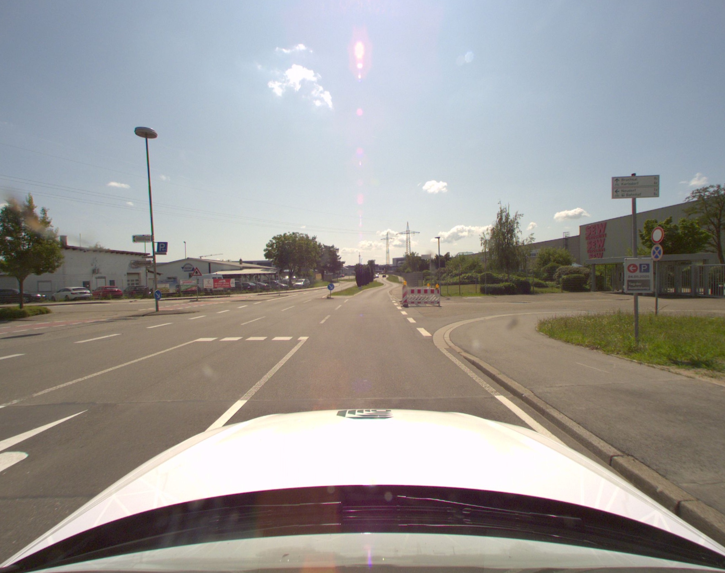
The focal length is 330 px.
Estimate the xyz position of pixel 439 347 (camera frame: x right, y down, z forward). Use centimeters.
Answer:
(177, 139, 770)

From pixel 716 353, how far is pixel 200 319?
634 inches

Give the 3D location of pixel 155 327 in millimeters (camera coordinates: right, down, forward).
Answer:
(-7696, 1518, 12326)

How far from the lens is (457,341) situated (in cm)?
837

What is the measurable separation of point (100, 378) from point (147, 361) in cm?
112

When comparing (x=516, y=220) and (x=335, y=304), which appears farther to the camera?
(x=516, y=220)

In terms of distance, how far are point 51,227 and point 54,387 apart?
22.7m

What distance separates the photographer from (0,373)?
19.7ft

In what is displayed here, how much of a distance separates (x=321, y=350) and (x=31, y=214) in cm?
2394

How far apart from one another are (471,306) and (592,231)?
239 feet

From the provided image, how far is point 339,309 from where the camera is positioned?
18.1 metres

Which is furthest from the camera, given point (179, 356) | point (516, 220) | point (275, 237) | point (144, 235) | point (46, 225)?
point (275, 237)

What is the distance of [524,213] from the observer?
103 ft

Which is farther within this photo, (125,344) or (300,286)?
(300,286)

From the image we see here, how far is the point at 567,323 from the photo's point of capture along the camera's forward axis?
8.64 metres

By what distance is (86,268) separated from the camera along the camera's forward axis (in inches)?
1543

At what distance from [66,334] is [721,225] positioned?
222 ft

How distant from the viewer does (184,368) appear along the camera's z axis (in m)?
6.01

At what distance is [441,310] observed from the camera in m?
17.1

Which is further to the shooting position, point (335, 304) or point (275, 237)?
point (275, 237)

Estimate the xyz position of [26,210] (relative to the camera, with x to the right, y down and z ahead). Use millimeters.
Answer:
(-20465, -4574, 20037)

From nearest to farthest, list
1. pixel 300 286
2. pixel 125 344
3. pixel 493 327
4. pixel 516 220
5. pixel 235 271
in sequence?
pixel 125 344, pixel 493 327, pixel 516 220, pixel 300 286, pixel 235 271

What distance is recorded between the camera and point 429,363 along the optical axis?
6.18 metres
